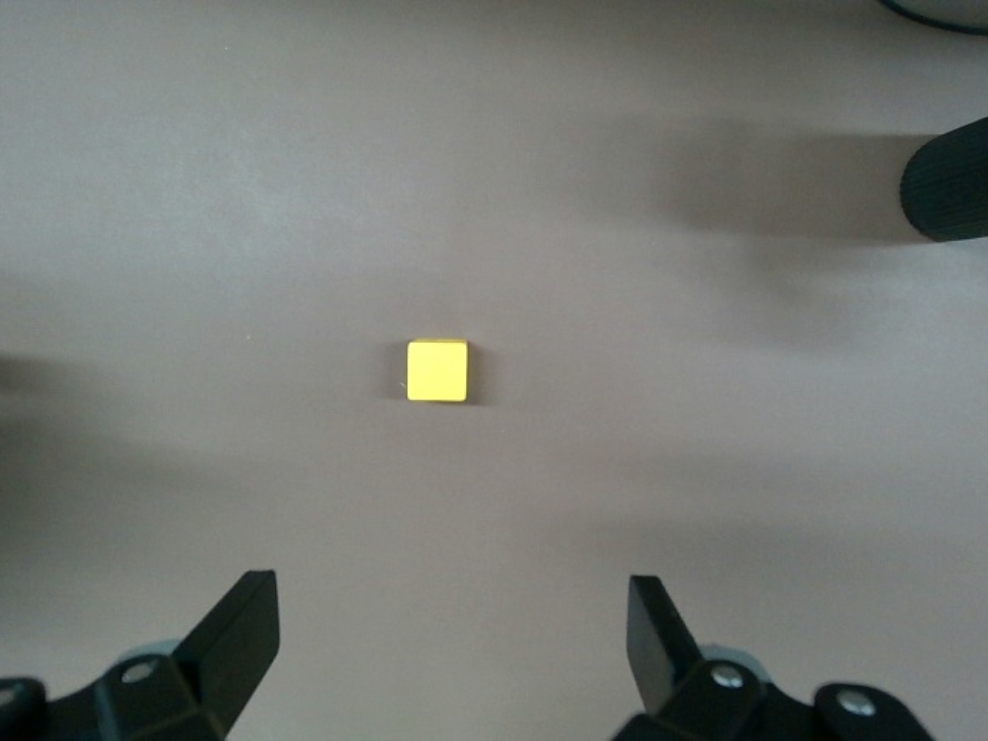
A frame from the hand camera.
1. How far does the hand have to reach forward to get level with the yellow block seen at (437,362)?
34.1 centimeters
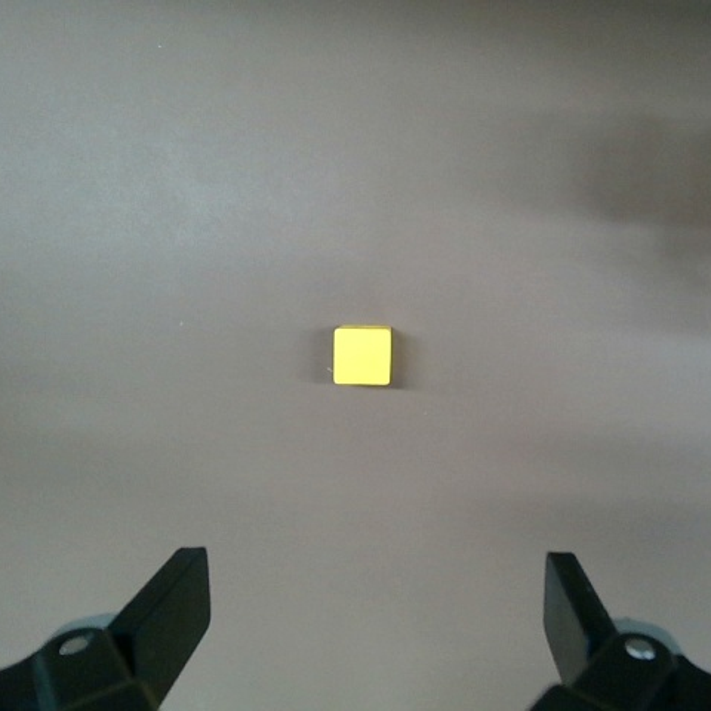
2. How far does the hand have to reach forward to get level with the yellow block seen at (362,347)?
34.1 centimeters
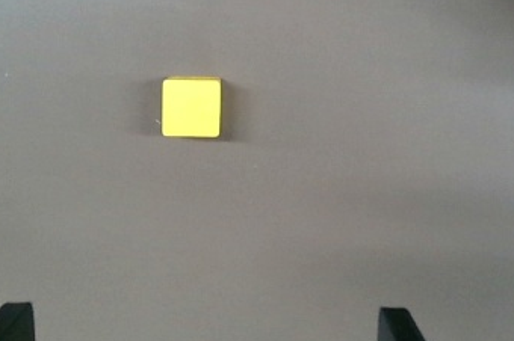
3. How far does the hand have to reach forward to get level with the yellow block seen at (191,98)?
34.1 centimeters
